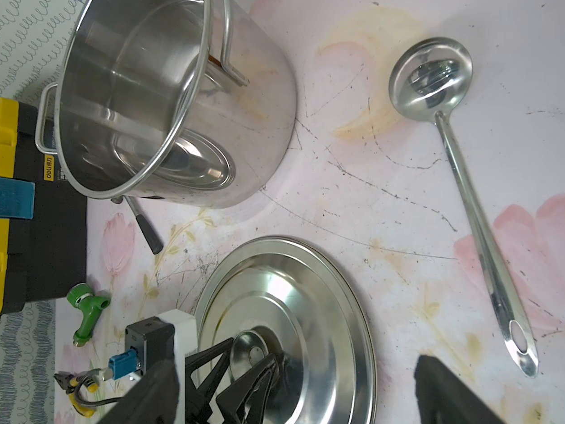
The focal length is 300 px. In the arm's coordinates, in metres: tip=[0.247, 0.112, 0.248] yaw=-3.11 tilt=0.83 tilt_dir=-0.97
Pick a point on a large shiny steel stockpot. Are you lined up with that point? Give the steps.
Large shiny steel stockpot: at (172, 134)
Spot straight below the gripper: (419, 306)
Offset right in the picture ≈ -0.156 m
Offset up in the picture ≈ 0.135 m
Picture right, in the arm's axes = (cos(yaw), sin(yaw)) = (cos(-3.11), sin(-3.11)) = (-1.000, -0.032)
Picture up, in the arm's axes = (-sin(yaw), cos(yaw)) = (0.032, -1.000)
Move = offset right × picture right + offset up × picture up = -0.156 × (-1.000, -0.032) + 0.135 × (0.032, -1.000) = (0.160, -0.130) m
Target = tip + move = (0.247, 0.112) + (0.160, -0.130) = (0.407, -0.018) m
Distance to move = √(0.160² + (-0.130)²) = 0.206 m
Lined up (within 0.02 m)? 0.206 ≥ 0.02, so no
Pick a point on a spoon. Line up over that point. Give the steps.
Spoon: at (430, 78)
Spot straight below the gripper: (419, 306)
Offset right in the picture ≈ 0.032 m
Offset up in the picture ≈ 0.193 m
Picture right, in the arm's axes = (cos(yaw), sin(yaw)) = (cos(-3.11), sin(-3.11)) = (-1.000, -0.032)
Picture up, in the arm's axes = (-sin(yaw), cos(yaw)) = (0.032, -1.000)
Move = offset right × picture right + offset up × picture up = 0.032 × (-1.000, -0.032) + 0.193 × (0.032, -1.000) = (-0.026, -0.194) m
Target = tip + move = (0.247, 0.112) + (-0.026, -0.194) = (0.221, -0.082) m
Distance to move = √((-0.026)² + (-0.194)²) = 0.196 m
Lined up before moving (within 0.02 m)? 0.196 ≥ 0.02, so no
